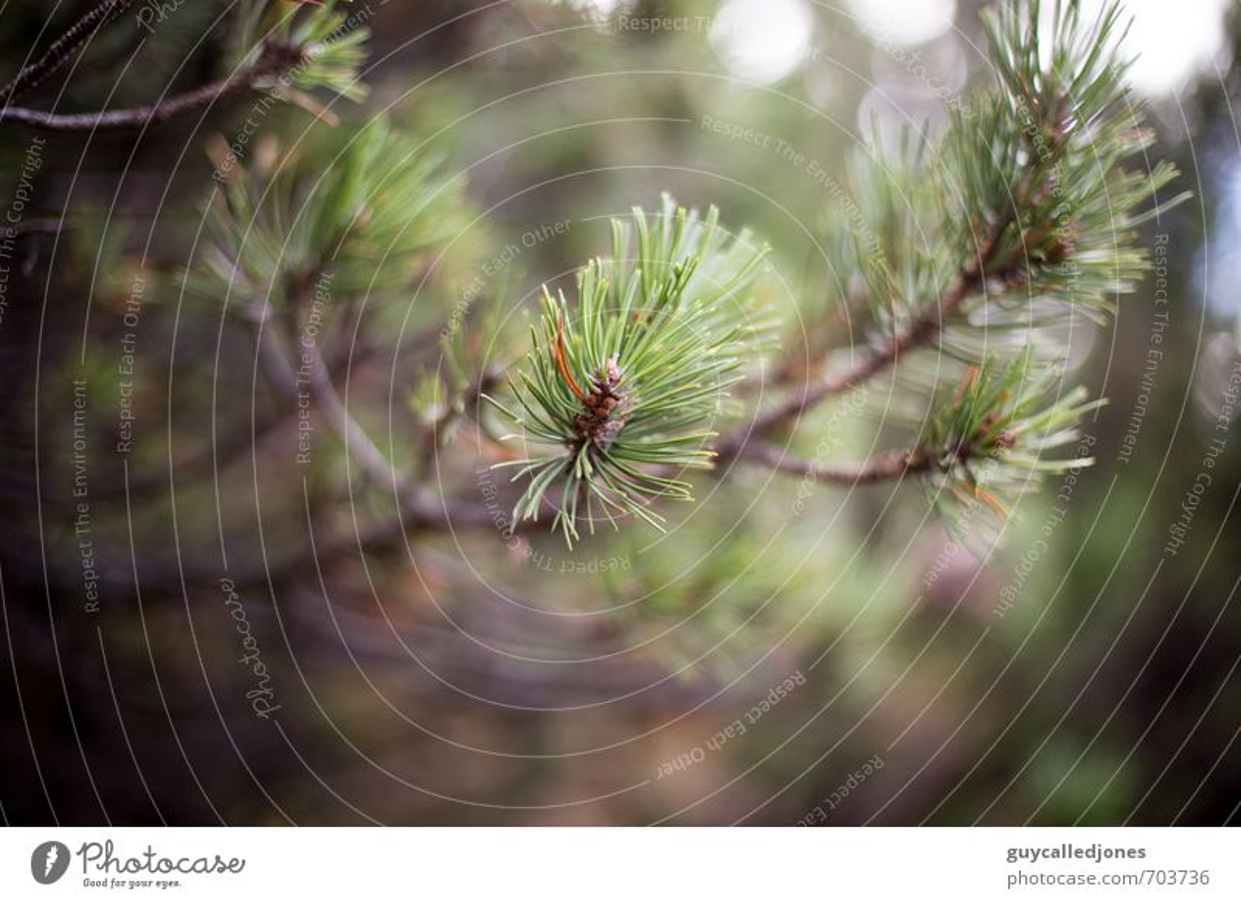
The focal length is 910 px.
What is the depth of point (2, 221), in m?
0.327
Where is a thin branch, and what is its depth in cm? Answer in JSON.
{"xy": [878, 352], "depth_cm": 28.4}
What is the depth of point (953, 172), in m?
0.269
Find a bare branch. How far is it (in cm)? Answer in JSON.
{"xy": [844, 470], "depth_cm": 27.4}
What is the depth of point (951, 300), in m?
0.274
